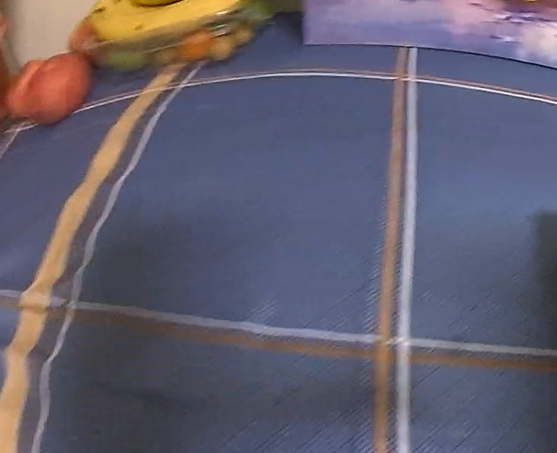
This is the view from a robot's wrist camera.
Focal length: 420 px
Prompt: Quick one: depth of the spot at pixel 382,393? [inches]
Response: 6.7

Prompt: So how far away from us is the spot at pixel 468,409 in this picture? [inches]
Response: 6.1

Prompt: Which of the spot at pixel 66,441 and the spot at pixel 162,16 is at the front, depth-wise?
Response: spot at pixel 66,441

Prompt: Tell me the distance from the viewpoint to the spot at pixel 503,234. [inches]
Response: 8.2

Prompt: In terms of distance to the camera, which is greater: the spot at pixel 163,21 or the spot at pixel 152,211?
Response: spot at pixel 163,21

